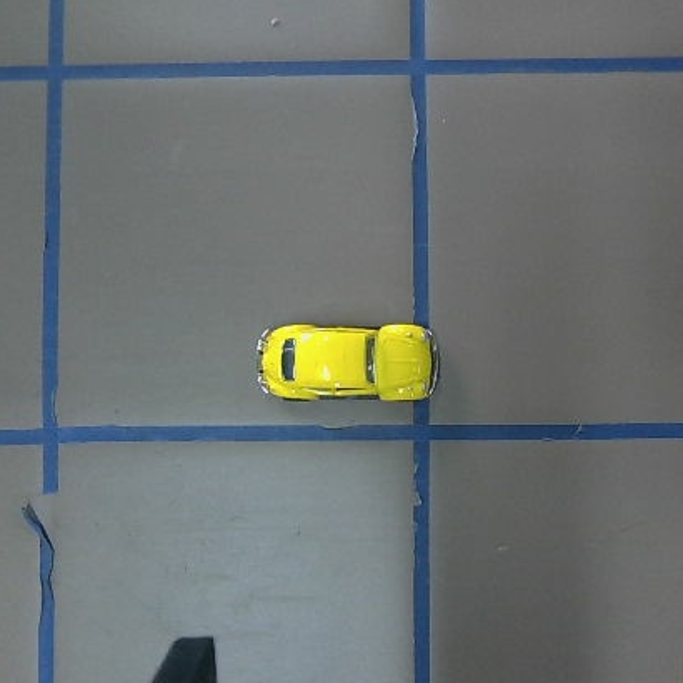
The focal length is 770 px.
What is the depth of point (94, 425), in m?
0.497
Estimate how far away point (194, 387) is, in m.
0.497
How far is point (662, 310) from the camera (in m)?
0.493
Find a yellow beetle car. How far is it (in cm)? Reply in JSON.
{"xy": [305, 360], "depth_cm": 46.3}
